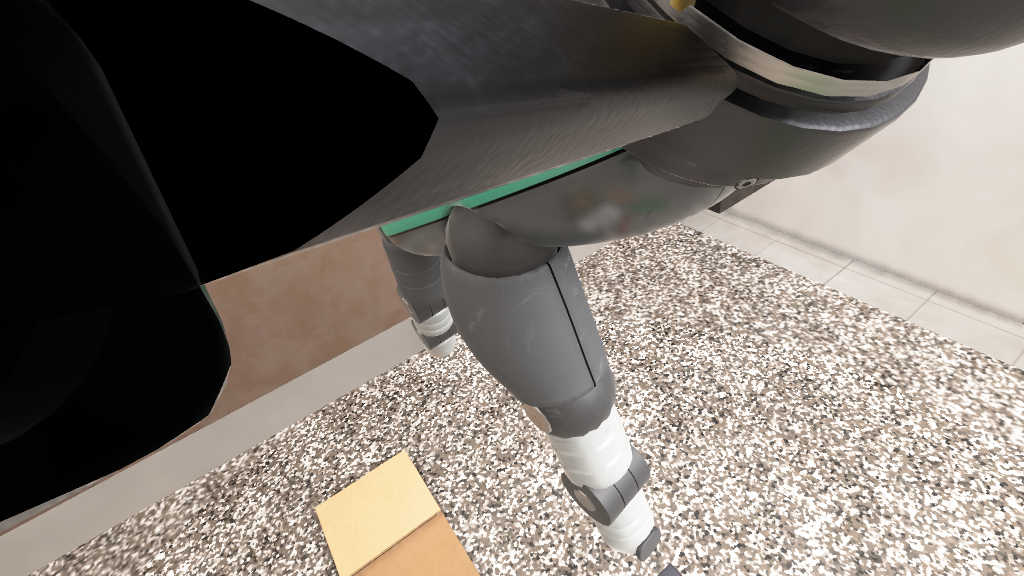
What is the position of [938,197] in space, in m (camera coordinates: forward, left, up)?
(1.681, -1.525, 0.324)

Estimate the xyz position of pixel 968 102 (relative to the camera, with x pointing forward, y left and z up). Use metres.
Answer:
(1.502, -1.458, 0.593)

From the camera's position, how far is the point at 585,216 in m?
0.096

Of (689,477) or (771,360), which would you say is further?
(771,360)

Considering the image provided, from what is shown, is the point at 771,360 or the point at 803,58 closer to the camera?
the point at 803,58

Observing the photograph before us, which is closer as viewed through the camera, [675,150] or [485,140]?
[485,140]

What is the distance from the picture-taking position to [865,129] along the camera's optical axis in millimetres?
67

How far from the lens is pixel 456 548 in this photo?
50.5cm

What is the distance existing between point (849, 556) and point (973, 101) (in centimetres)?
176.1

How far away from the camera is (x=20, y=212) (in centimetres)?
1.6

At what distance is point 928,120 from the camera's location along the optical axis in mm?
1605

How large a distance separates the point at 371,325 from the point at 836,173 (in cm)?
199.9

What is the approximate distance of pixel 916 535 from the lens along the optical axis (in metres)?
0.457

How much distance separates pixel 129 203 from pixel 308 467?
69.5 centimetres

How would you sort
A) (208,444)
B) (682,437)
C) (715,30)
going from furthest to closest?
(208,444)
(682,437)
(715,30)

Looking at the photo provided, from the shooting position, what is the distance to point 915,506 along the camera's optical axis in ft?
1.566

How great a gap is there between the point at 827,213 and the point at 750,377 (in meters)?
1.806

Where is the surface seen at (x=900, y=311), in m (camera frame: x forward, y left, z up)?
(1.771, -1.463, -0.089)

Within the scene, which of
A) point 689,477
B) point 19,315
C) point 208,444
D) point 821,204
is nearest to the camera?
point 19,315

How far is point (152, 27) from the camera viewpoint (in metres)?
0.020

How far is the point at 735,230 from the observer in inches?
91.36

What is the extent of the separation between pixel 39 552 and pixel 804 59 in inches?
80.85

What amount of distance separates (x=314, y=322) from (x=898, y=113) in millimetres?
782
